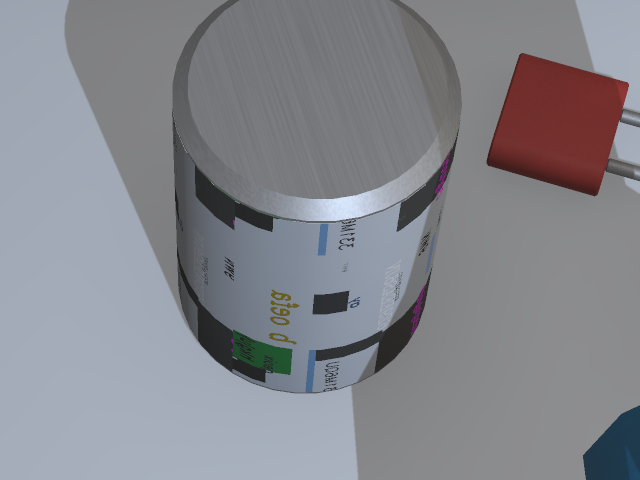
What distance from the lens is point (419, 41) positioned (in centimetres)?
53.2

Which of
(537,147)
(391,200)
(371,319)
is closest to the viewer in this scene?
(391,200)

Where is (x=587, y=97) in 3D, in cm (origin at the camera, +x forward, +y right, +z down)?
(64.1, 8.3, -4.4)

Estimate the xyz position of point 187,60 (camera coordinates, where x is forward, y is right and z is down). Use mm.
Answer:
(527, -34, -46)

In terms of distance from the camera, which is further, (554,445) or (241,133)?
(554,445)

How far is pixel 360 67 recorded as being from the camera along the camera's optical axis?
0.527 m

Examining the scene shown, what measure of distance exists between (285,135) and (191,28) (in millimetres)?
156

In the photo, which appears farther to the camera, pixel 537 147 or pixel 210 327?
pixel 537 147

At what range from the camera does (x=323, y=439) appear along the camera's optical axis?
1.957 ft

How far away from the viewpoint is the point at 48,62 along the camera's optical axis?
654mm

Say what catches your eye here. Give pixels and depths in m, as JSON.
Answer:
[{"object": "plug", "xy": [561, 125], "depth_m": 0.635}]

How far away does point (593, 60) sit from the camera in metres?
0.664

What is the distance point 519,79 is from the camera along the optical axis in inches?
25.30

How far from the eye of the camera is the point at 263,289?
54.6 centimetres

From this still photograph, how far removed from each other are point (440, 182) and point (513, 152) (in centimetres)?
10.7

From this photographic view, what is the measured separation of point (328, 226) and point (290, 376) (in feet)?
0.290

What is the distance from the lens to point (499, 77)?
2.163 feet

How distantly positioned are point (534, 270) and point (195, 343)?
4.14 inches
